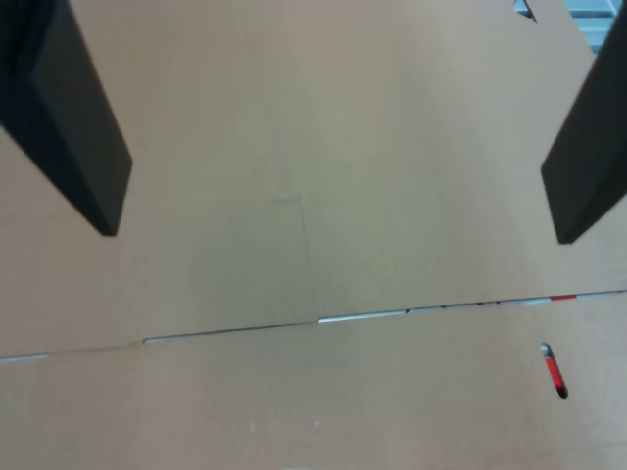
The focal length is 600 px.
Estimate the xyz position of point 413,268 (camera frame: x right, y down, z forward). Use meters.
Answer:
(0.051, 0.018, 0.316)

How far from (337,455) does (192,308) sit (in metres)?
0.095

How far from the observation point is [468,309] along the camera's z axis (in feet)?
1.004

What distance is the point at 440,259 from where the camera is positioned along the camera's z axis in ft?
1.052

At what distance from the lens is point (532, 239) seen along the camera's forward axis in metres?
0.335

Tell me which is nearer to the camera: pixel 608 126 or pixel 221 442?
pixel 608 126

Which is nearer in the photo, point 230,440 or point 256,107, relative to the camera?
point 230,440

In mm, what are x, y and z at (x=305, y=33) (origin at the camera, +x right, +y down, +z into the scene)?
(-7, -135, 409)

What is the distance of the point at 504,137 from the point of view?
37.6cm

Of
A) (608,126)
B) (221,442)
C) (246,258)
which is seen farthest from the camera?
(246,258)

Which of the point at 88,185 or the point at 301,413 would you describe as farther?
the point at 301,413

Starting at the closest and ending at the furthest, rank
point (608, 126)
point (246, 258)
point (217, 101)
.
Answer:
point (608, 126) < point (246, 258) < point (217, 101)

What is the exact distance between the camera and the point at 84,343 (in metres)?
0.274

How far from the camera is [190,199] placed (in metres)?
0.324

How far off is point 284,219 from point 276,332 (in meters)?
0.065

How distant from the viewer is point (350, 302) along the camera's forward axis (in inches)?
11.83

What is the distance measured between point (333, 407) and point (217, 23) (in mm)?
267

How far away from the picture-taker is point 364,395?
10.84 inches

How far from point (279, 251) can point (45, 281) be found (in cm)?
11.2

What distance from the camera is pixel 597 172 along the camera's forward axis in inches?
3.89

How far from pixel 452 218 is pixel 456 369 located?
0.088 metres

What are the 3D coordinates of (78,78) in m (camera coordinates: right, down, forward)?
(-0.037, -0.024, 0.096)

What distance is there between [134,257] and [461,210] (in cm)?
17.8
